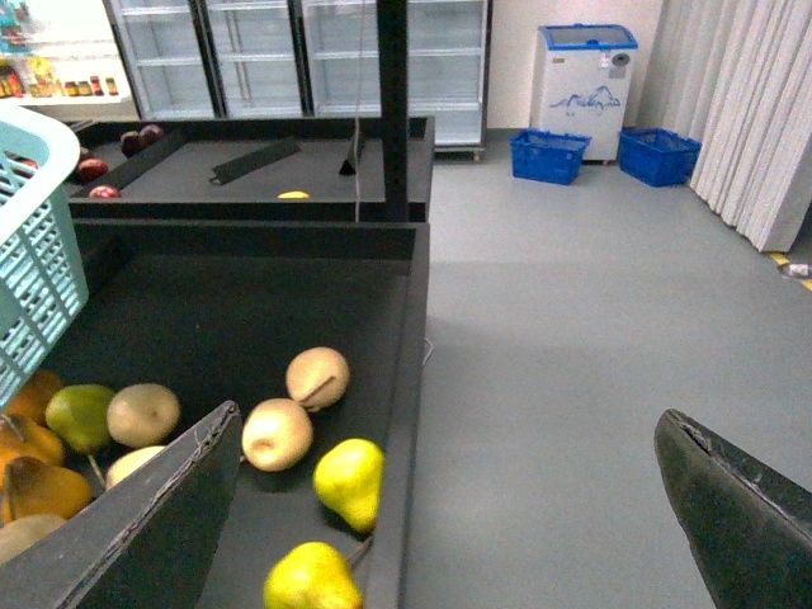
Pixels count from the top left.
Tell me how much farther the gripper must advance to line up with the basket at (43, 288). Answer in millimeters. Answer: Approximately 262mm.
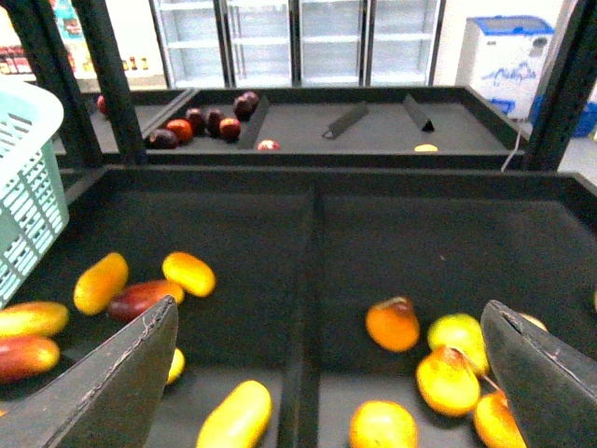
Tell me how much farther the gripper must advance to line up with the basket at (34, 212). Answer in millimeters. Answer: Approximately 275mm.
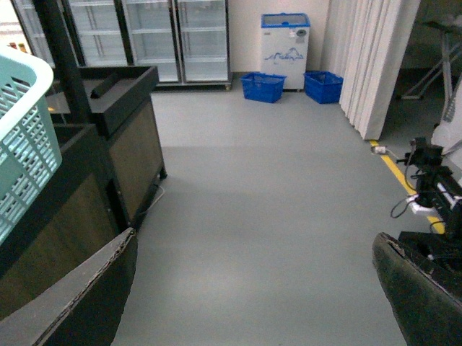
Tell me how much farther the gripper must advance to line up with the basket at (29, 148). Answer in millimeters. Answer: Approximately 254mm.
